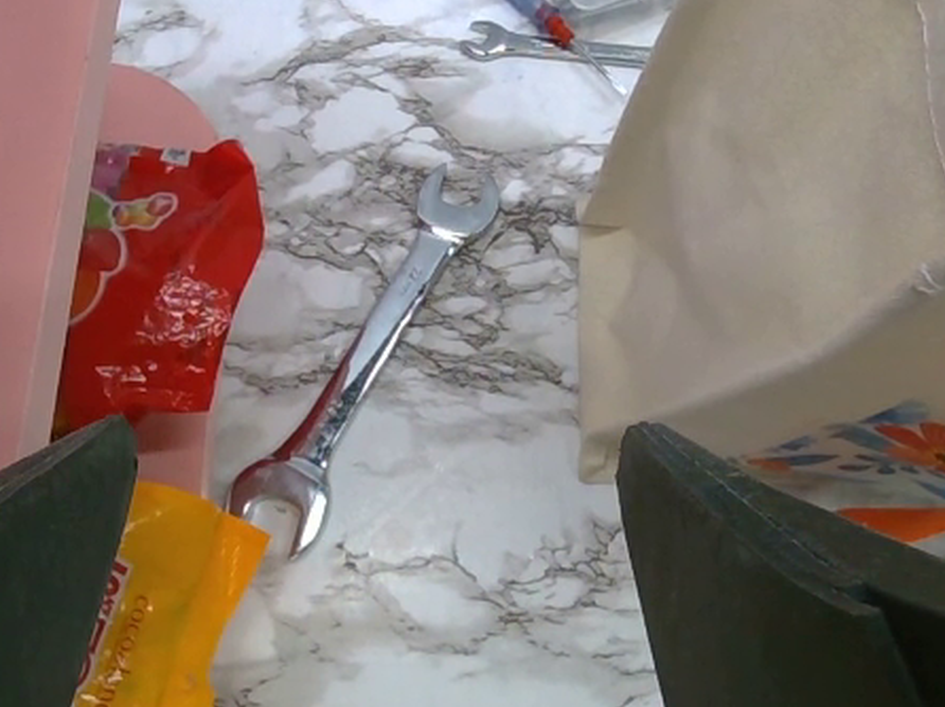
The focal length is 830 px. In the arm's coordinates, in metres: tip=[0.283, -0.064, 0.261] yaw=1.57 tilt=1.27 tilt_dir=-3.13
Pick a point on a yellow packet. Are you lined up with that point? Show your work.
Yellow packet: pixel (185, 568)
Where the gripper would land if lowered vertically: (420, 591)
Offset right in the picture ~ -0.088 m
Offset up in the picture ~ 0.002 m
Picture right, in the arm's axes = (cos(yaw), sin(yaw)) = (cos(1.57), sin(1.57)) = (0.001, 1.000)
Picture up, in the arm's axes = (-sin(yaw), cos(yaw)) = (-1.000, 0.001)
Move = offset right * picture right + offset up * picture up = -0.088 * (0.001, 1.000) + 0.002 * (-1.000, 0.001) = (-0.002, -0.088) m
New position = tip + move = (0.283, -0.064) + (-0.002, -0.088) = (0.281, -0.152) m
Distance to move = sqrt((-0.002)**2 + (-0.088)**2) = 0.088 m
Lined up (within 0.02 m)? 0.088 >= 0.02, so no
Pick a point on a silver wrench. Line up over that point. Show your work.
Silver wrench: pixel (289, 479)
Where the gripper would land if lowered vertically: (420, 591)
Offset right in the picture ~ -0.061 m
Offset up in the picture ~ 0.051 m
Picture right, in the arm's axes = (cos(yaw), sin(yaw)) = (cos(1.57), sin(1.57)) = (0.001, 1.000)
Picture up, in the arm's axes = (-sin(yaw), cos(yaw)) = (-1.000, 0.001)
Move = offset right * picture right + offset up * picture up = -0.061 * (0.001, 1.000) + 0.051 * (-1.000, 0.001) = (-0.051, -0.061) m
New position = tip + move = (0.283, -0.064) + (-0.051, -0.061) = (0.232, -0.125) m
Distance to move = sqrt((-0.051)**2 + (-0.061)**2) = 0.080 m
Already lined up (within 0.02 m)? 0.080 >= 0.02, so no
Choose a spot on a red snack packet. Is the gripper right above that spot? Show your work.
Red snack packet: pixel (170, 246)
Where the gripper would land if lowered vertically: (420, 591)
Offset right in the picture ~ -0.100 m
Offset up in the picture ~ 0.129 m
Picture right, in the arm's axes = (cos(yaw), sin(yaw)) = (cos(1.57), sin(1.57)) = (0.001, 1.000)
Picture up, in the arm's axes = (-sin(yaw), cos(yaw)) = (-1.000, 0.001)
Move = offset right * picture right + offset up * picture up = -0.100 * (0.001, 1.000) + 0.129 * (-1.000, 0.001) = (-0.129, -0.100) m
New position = tip + move = (0.283, -0.064) + (-0.129, -0.100) = (0.154, -0.164) m
Distance to move = sqrt((-0.129)**2 + (-0.100)**2) = 0.163 m
Lined up (within 0.02 m)? 0.163 >= 0.02, so no
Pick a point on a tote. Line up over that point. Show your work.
Tote: pixel (835, 278)
Where the gripper would land if lowered vertically: (420, 591)
Offset right in the picture ~ 0.112 m
Offset up in the picture ~ 0.056 m
Picture right, in the arm's axes = (cos(yaw), sin(yaw)) = (cos(1.57), sin(1.57)) = (0.001, 1.000)
Picture up, in the arm's axes = (-sin(yaw), cos(yaw)) = (-1.000, 0.001)
Move = offset right * picture right + offset up * picture up = 0.112 * (0.001, 1.000) + 0.056 * (-1.000, 0.001) = (-0.056, 0.112) m
New position = tip + move = (0.283, -0.064) + (-0.056, 0.112) = (0.227, 0.048) m
Distance to move = sqrt((-0.056)**2 + 0.112**2) = 0.125 m
Already lined up (within 0.02 m)? 0.125 >= 0.02, so no
